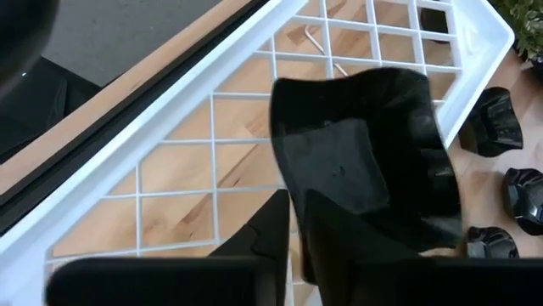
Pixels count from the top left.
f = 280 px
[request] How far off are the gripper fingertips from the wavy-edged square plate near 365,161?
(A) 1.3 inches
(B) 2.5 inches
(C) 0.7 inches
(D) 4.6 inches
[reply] A
